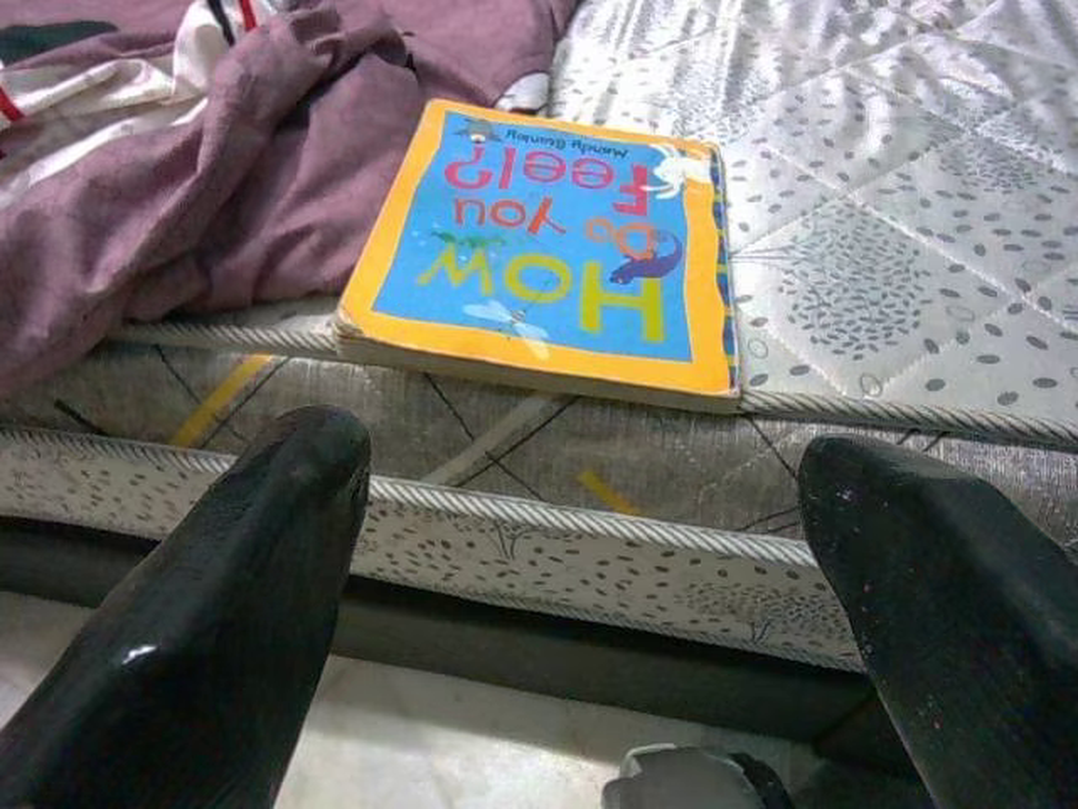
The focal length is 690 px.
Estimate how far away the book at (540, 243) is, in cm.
32.2
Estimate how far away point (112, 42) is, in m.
0.371
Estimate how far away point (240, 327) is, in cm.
33.1
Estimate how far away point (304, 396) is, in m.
0.328
